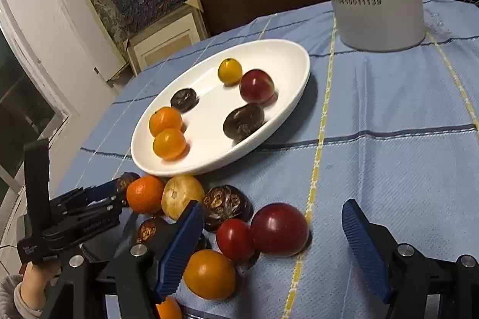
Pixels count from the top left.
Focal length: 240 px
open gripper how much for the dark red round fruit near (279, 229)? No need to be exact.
37 millimeters.

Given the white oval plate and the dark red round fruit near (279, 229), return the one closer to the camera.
The dark red round fruit.

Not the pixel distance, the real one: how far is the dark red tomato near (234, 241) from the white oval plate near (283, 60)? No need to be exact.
242 millimeters.

